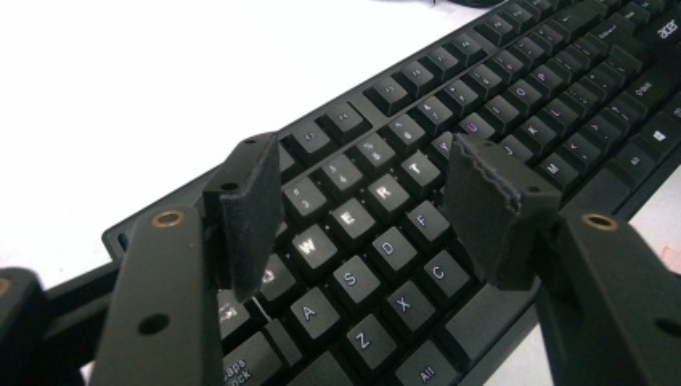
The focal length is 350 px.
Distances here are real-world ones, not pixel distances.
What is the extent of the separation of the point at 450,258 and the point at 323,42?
0.497 feet

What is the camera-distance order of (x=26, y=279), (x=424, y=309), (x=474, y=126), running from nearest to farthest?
(x=26, y=279), (x=424, y=309), (x=474, y=126)

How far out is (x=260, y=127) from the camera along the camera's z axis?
0.179 meters

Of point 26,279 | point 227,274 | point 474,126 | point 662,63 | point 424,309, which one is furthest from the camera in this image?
point 662,63

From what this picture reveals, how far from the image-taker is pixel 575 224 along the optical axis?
7.0cm

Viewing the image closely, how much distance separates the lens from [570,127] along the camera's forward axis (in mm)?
168

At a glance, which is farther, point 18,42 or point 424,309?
point 18,42

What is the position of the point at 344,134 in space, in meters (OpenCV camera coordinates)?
(0.002, -0.026, 0.154)

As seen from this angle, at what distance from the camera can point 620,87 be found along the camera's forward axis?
0.610 ft

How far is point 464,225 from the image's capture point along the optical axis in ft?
0.308

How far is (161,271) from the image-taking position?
61mm

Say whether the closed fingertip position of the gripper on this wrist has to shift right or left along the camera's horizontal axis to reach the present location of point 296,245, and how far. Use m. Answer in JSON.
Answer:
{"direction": "left", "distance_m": 0.021}

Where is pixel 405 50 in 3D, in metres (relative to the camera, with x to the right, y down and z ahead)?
(0.040, -0.088, 0.215)

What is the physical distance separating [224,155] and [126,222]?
5.4cm

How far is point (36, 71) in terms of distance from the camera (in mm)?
187

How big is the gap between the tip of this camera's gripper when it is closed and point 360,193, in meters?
0.039

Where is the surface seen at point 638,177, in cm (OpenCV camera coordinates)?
(13.6, -0.7, 15.7)

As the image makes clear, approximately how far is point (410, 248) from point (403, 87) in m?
0.086

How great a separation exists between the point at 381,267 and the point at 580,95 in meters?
0.140

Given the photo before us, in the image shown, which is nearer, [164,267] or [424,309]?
[164,267]

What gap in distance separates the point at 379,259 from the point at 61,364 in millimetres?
95

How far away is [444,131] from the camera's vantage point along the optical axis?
165 millimetres

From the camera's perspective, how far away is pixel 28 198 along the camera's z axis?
0.153m

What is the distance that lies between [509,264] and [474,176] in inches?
0.91

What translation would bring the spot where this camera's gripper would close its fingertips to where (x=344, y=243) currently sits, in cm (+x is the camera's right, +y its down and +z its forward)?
(-0.3, 2.4, 2.7)

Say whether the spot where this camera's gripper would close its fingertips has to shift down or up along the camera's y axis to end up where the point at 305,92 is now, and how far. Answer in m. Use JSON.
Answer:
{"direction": "up", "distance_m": 0.051}

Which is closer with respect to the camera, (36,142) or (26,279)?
(26,279)
